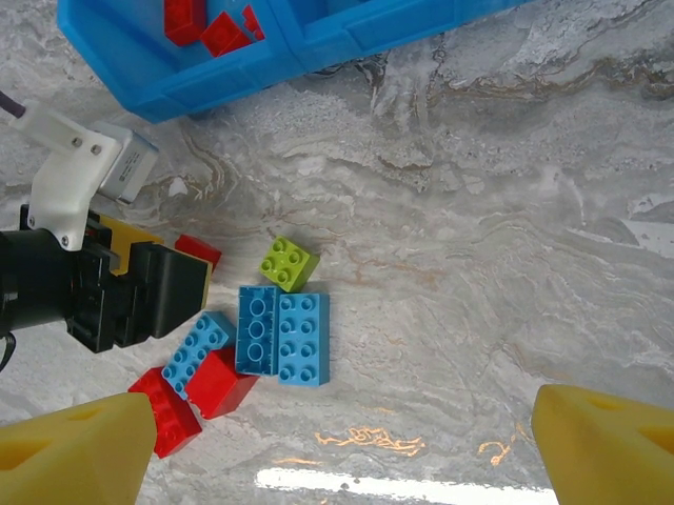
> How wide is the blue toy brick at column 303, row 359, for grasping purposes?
The true width of the blue toy brick at column 303, row 359 is 3.5 centimetres.
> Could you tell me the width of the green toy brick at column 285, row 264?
The breadth of the green toy brick at column 285, row 264 is about 3.5 centimetres.
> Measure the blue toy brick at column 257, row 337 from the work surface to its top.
The blue toy brick at column 257, row 337 stands 2.2 centimetres high.
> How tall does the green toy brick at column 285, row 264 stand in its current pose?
In this pose, the height of the green toy brick at column 285, row 264 is 2.4 centimetres.
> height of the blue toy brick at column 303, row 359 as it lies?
As it sits, the blue toy brick at column 303, row 359 is 2.3 centimetres tall.
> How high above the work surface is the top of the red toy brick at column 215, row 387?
The top of the red toy brick at column 215, row 387 is 3.2 centimetres above the work surface.
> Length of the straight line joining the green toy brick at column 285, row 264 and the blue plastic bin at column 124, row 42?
The direct distance between the green toy brick at column 285, row 264 and the blue plastic bin at column 124, row 42 works out to 22.5 centimetres.
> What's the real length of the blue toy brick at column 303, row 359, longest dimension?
The maximum extent of the blue toy brick at column 303, row 359 is roughly 6.2 centimetres.
